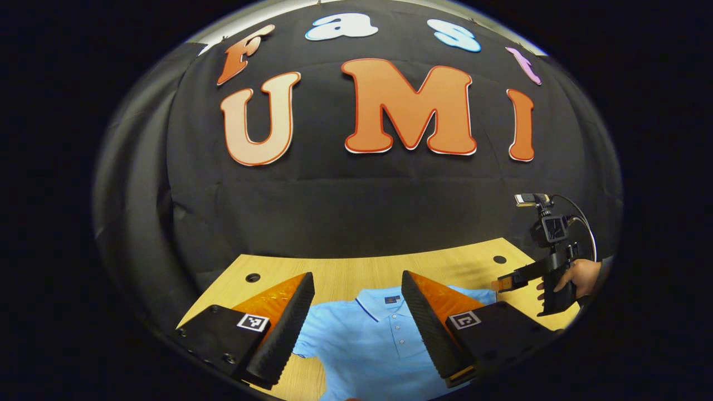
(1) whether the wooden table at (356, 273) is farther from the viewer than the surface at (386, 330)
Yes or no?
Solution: Yes.
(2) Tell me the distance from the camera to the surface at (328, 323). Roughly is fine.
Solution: About 12 in.
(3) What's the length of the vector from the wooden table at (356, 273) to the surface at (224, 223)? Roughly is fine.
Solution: About 22 in.
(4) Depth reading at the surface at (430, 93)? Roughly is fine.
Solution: About 14 in.
